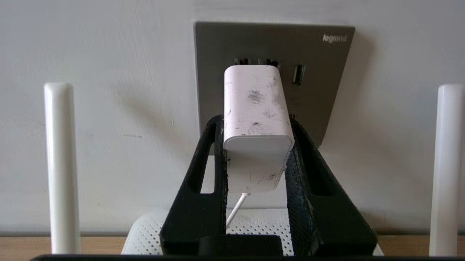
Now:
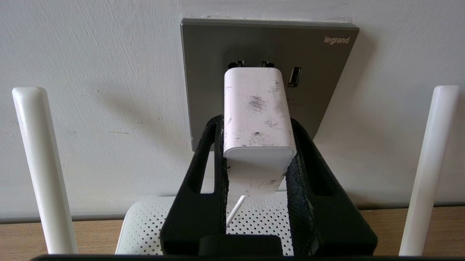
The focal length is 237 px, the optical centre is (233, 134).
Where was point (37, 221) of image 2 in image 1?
[44, 236]
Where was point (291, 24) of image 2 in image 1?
[291, 25]
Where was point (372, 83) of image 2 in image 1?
[375, 85]
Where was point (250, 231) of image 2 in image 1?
hidden
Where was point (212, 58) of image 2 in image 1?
[221, 57]
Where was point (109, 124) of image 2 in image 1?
[124, 127]
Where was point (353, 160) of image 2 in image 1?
[366, 171]
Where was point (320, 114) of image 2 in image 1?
[326, 116]
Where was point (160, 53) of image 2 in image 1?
[175, 55]
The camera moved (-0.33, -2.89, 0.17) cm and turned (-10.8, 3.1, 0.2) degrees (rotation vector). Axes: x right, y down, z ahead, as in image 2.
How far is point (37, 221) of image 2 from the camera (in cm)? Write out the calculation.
Match in image 1: (44, 236)
Lens distortion: small
With the camera's turn undone = (44, 236) rotated by (10.8, -3.1, -0.2) degrees = (35, 190)
Shift in y = 190 - 221 = -31 px
Pixels from centre = 190 - 134 = 56 px
Depth = (focal length · move down - pixels from centre · move ahead) / shift = (237 · (-2.89) - 56 · 0.17) / (-31) = (-684.93 - 9.52) / (-31) = -694.45 / (-31) = 22.4 cm
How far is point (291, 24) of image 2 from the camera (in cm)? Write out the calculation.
Match in image 1: (291, 25)
Lens distortion: small
With the camera's turn undone = (291, 25) rotated by (10.8, -3.1, -0.2) degrees = (283, -33)
Shift in y = -33 - 24 = -57 px
Pixels from centre = -33 - 134 = -167 px
Depth = (focal length · move down - pixels from centre · move ahead) / shift = (237 · (-2.89) - (-167) · 0.17) / (-57) = (-684.93 - (-28.39)) / (-57) = -656.54 / (-57) = 11.5 cm
